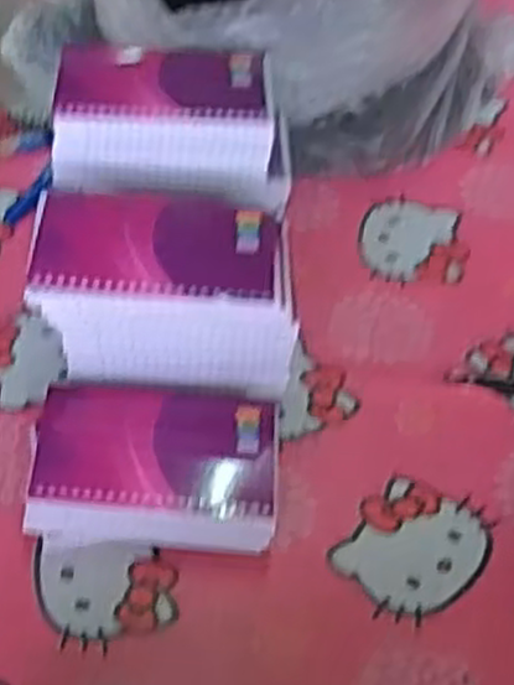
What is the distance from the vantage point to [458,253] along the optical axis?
69.6cm

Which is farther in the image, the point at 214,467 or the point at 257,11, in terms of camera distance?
the point at 257,11

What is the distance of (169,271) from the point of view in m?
0.513

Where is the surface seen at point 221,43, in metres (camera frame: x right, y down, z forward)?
(-0.026, -0.197, 0.654)

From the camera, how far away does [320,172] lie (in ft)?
2.417

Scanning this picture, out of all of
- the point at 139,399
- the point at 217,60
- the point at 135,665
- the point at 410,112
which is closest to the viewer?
the point at 135,665

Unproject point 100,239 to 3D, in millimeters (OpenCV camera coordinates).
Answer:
(-87, -56, 525)

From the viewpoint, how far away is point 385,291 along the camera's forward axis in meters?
0.664

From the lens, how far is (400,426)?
0.588m

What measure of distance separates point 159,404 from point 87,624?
0.427 ft

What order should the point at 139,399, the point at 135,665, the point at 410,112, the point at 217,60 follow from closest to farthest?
the point at 135,665, the point at 139,399, the point at 217,60, the point at 410,112

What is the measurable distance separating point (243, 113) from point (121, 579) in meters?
0.286

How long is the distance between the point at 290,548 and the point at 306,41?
0.332m

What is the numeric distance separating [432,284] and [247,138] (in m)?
0.175

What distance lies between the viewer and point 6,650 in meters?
0.467

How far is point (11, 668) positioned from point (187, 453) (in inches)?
5.75

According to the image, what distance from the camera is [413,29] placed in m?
0.688

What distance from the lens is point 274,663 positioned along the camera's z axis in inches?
18.90

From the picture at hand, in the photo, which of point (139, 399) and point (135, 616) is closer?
point (135, 616)

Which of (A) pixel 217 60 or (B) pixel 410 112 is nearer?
(A) pixel 217 60

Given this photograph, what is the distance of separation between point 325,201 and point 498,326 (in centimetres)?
15.9

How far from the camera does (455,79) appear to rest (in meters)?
0.789

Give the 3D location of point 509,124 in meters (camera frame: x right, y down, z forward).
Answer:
(0.198, -0.171, 0.803)
